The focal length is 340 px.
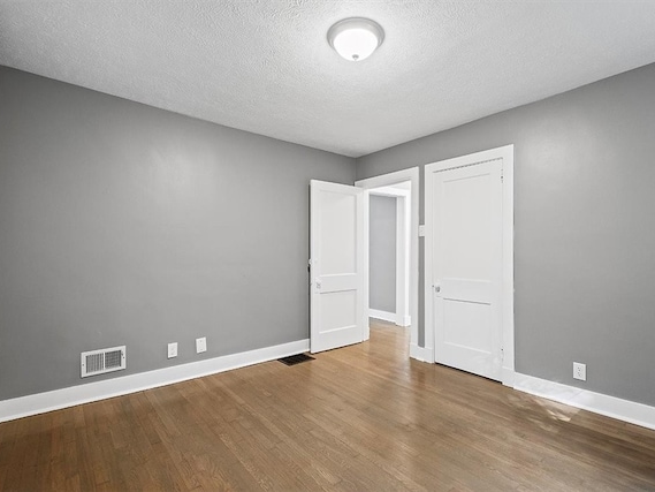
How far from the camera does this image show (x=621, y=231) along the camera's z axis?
258 centimetres

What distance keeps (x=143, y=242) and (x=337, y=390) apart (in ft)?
7.36

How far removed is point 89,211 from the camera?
2.93 m

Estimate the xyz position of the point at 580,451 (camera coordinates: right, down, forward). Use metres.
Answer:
(1.60, 1.30, 2.15)

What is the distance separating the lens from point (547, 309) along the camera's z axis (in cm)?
298

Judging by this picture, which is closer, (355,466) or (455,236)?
(355,466)

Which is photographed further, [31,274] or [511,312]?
[511,312]

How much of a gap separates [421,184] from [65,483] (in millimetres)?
3856

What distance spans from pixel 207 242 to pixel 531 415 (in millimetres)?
3261

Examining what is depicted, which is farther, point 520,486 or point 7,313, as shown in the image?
point 7,313

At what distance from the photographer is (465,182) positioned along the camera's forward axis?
3579mm

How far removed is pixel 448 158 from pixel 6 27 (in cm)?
367

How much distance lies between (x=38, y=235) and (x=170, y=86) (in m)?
1.57

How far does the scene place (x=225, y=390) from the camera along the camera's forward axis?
10.4 ft

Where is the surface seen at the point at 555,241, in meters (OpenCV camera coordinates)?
(1.97, -0.04, 2.94)

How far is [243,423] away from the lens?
101 inches

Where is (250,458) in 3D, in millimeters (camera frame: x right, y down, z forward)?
(-475, 1309, 2131)

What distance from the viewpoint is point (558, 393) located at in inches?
113

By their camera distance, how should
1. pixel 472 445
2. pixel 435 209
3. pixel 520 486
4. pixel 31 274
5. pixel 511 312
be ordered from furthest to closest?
pixel 435 209 → pixel 511 312 → pixel 31 274 → pixel 472 445 → pixel 520 486

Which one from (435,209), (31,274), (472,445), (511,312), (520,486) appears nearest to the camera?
(520,486)

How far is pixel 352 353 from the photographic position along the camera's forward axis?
14.0ft

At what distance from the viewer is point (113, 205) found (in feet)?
9.98

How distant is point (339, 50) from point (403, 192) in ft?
13.0
